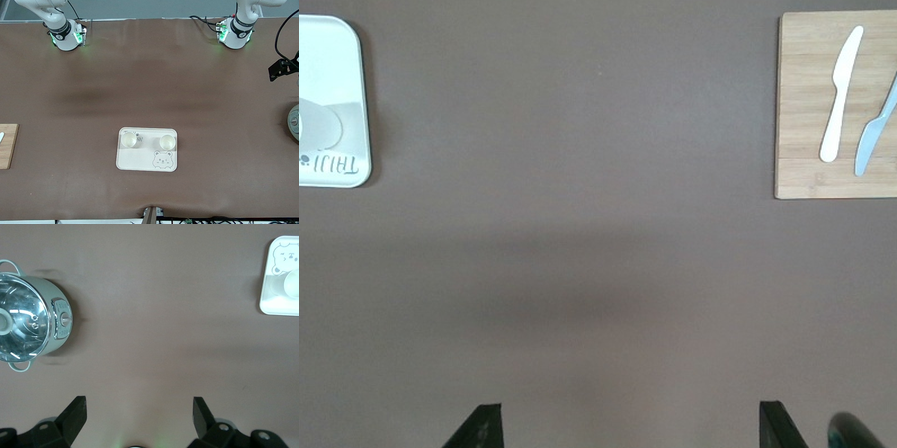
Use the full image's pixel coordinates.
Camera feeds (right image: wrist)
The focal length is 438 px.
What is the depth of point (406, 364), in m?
0.663
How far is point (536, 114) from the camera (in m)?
0.592
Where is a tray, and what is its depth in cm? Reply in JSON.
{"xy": [336, 68], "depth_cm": 57.3}
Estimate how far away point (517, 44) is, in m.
0.575
